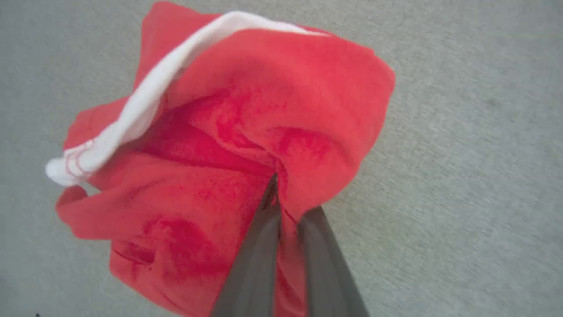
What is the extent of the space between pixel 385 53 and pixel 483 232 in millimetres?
130

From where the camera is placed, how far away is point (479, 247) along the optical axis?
0.421 ft

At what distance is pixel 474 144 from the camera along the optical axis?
0.441ft

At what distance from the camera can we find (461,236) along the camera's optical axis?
0.427ft

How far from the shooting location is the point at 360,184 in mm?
140

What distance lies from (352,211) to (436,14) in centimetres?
15.0

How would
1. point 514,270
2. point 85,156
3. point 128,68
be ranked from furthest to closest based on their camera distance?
point 128,68, point 514,270, point 85,156

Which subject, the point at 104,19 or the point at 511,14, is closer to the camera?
the point at 511,14

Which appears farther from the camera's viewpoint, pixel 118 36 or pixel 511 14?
pixel 118 36

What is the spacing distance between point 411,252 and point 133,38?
258mm

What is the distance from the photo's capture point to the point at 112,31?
176mm

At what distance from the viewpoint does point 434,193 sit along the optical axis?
0.441ft

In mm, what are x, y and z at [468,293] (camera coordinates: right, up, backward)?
(113, -83, -127)

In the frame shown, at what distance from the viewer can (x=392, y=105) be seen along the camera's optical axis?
5.63 inches

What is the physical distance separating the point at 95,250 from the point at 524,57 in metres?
0.348

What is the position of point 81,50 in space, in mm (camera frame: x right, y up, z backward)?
(-174, 93, -180)

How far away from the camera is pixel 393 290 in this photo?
5.24 inches

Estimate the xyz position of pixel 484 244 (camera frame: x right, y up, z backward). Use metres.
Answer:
(0.123, -0.053, -0.128)

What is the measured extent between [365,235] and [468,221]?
6.3cm

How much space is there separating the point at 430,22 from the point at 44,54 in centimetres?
32.5

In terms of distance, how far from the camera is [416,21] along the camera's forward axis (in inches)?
5.84

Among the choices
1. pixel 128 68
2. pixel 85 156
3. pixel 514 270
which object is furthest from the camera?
pixel 128 68

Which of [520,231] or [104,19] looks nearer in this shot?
[520,231]
